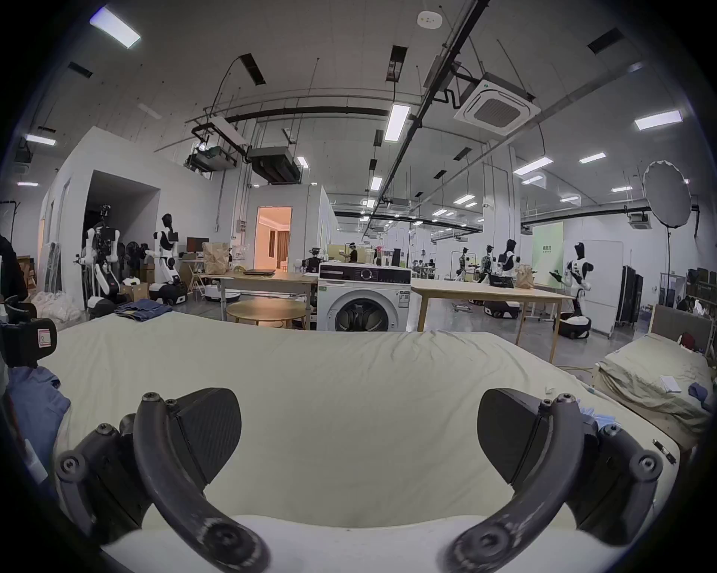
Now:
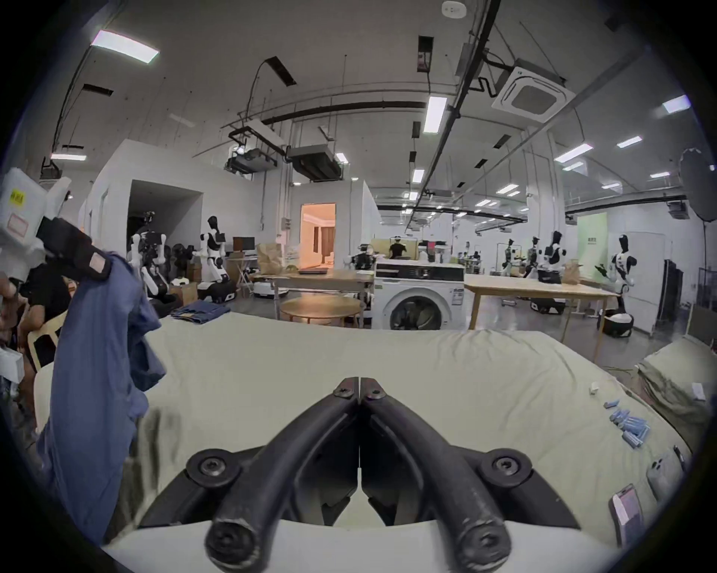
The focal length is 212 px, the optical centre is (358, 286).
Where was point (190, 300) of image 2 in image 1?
[138, 300]
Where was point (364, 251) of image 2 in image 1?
[315, 254]
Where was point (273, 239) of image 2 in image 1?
[227, 241]
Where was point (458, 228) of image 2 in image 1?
[414, 236]
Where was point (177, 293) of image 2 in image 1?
[128, 293]
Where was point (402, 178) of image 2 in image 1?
[360, 186]
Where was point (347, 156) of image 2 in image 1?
[307, 161]
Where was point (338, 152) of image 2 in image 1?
[299, 155]
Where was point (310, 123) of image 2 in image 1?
[273, 124]
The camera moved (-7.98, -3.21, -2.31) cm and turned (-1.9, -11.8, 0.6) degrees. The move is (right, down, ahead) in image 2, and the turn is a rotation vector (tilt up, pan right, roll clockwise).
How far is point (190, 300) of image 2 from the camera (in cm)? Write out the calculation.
Same point in image 1: (138, 300)
Lens distortion: too large to triangulate
Depth by eye ~ 251.9 cm
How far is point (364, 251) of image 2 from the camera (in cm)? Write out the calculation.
Same point in image 1: (315, 254)
Lens distortion: small
Corrected for the turn = (315, 254) rotated by (1.9, 11.8, -0.6) degrees = (359, 248)
Shift in x = 359 - 364 = -5 px, too small to triangulate
Depth by eye ~ 279.8 cm
